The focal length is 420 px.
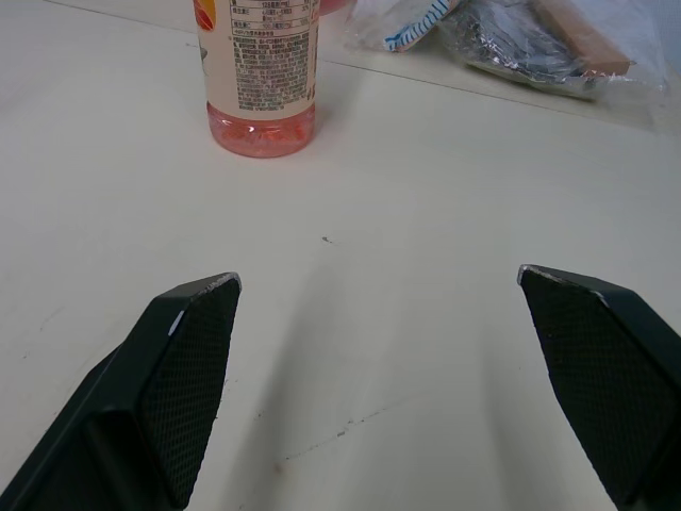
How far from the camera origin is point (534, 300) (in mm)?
97

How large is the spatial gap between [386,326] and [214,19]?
15.7 centimetres

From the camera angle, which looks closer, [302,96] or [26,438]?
[26,438]

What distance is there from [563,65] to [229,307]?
32.8 cm

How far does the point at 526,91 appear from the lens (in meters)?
0.33

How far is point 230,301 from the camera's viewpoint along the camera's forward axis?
97 mm

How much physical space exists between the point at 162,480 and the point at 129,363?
0.02 metres

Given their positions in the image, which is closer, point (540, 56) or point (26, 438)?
point (26, 438)

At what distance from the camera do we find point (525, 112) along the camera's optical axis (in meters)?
0.30

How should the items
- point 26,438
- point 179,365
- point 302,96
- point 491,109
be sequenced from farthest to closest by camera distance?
point 491,109, point 302,96, point 26,438, point 179,365

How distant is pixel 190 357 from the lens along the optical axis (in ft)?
0.24

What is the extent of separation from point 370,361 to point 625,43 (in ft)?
1.13

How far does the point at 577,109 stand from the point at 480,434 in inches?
11.07

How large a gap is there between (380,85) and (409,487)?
263mm

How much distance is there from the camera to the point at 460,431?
5.42 inches

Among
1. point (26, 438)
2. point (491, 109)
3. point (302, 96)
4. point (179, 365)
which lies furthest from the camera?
point (491, 109)

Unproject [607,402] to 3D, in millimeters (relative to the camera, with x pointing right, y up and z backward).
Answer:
(46, -26, -71)

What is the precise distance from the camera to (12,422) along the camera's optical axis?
0.13m

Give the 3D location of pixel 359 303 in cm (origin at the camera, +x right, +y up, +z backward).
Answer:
(0.7, -2.2, -17.1)

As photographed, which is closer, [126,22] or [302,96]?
[302,96]

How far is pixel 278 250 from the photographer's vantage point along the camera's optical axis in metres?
0.19

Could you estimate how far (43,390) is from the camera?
13.6 centimetres

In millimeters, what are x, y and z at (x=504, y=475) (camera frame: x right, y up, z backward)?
(51, -69, -127)
